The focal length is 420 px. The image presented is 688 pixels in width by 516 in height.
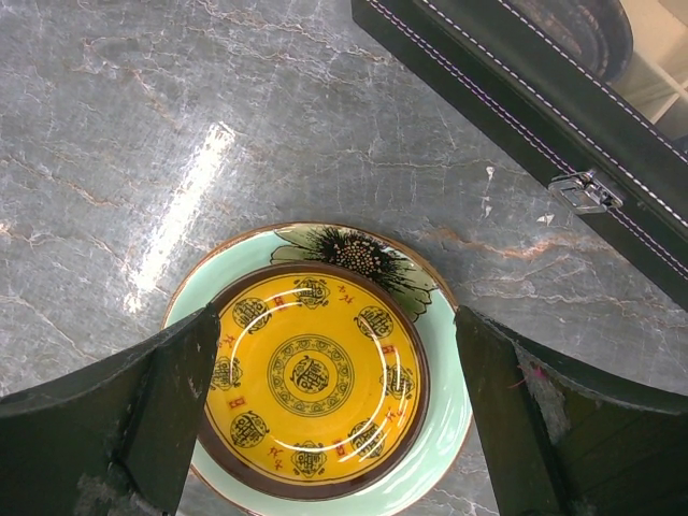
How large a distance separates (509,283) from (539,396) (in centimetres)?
20.4

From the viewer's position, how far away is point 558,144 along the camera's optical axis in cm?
20.8

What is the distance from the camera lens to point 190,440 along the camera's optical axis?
0.12 metres

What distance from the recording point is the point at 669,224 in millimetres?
200

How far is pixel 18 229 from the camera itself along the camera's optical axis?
293mm

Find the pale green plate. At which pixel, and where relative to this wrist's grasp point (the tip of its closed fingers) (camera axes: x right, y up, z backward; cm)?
[449, 414], offset (6.7, -7.3, -10.4)

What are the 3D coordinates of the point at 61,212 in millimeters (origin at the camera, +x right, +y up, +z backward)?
(-195, 32, -289)

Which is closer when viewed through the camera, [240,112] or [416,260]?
[416,260]

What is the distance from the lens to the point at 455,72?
0.22 m

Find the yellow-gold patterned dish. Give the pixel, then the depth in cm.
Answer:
[312,376], 26.6 cm

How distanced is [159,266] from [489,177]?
23.0cm

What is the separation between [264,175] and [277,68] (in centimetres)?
6.9

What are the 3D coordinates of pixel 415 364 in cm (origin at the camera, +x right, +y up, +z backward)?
(4.4, -6.4, -25.2)

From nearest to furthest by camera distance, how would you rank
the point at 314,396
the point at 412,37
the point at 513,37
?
1. the point at 513,37
2. the point at 412,37
3. the point at 314,396

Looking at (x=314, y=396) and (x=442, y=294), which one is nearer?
(x=442, y=294)

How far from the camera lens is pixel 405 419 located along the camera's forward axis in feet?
0.85

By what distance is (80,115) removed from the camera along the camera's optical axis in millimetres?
281

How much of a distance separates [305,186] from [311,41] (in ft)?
0.30

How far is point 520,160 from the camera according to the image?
0.26 meters
